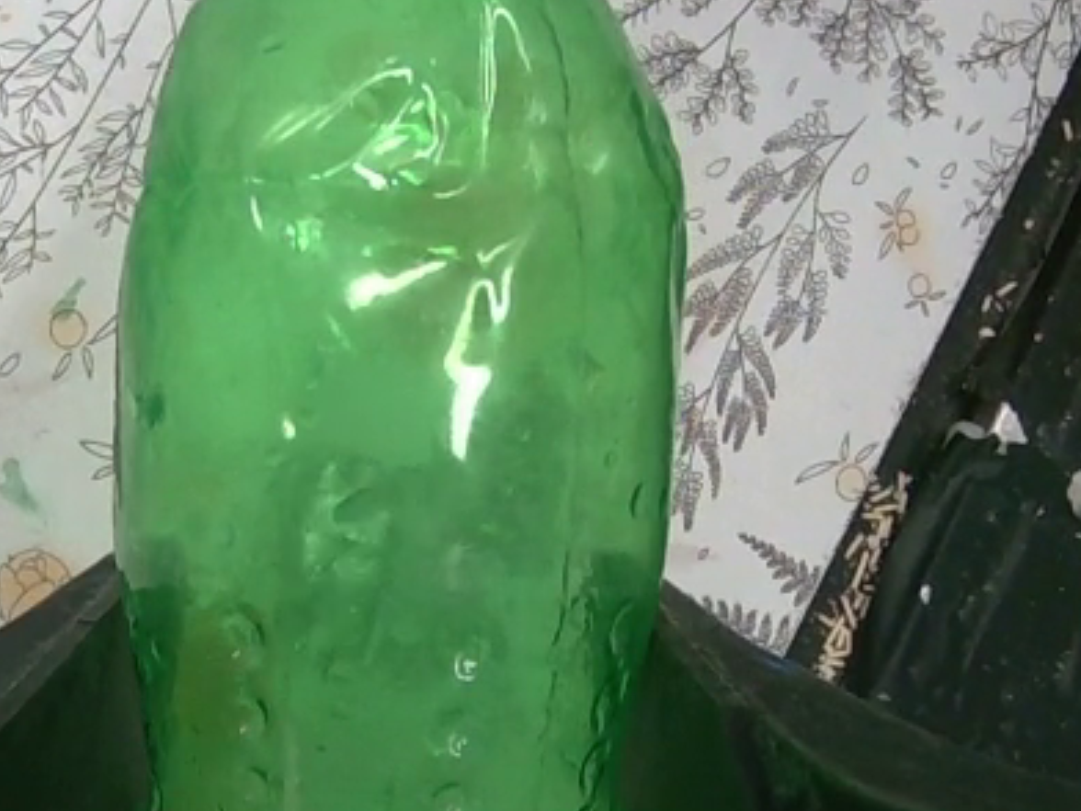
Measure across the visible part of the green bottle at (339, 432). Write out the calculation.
Physical size: about 5.3 cm
Endpoints: (116, 428), (673, 439)
Size in the image = sqrt((673 - 116)^2 + (439 - 428)^2) = 557 px
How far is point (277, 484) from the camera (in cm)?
9.2
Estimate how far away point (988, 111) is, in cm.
26.9
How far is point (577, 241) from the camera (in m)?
0.093
